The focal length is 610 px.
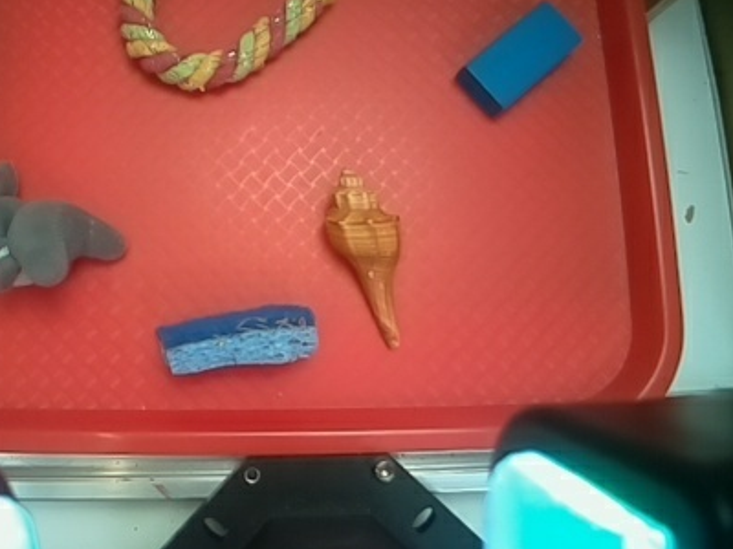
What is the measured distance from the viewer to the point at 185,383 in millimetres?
284

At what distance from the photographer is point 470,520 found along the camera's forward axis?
0.991 feet

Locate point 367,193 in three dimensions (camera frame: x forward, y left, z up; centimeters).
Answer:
(29.4, -0.1, 3.9)

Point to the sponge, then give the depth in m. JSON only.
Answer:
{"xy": [239, 341], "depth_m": 0.273}

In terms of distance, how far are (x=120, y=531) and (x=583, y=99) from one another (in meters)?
0.322

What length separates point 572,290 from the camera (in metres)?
0.323

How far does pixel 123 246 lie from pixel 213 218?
0.151 ft

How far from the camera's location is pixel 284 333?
0.909 feet

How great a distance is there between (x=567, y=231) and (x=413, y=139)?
92 millimetres

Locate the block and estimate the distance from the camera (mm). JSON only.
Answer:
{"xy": [517, 57], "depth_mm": 319}

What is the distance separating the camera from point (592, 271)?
32.6cm

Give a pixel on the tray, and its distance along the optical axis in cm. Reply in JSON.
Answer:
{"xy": [261, 427], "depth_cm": 27.7}

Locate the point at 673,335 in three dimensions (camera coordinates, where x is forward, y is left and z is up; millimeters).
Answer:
(315, -150, -30)

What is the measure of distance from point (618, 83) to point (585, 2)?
50 mm

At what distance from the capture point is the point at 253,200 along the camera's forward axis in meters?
0.297

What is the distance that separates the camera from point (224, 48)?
0.301m

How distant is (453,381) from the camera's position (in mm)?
308
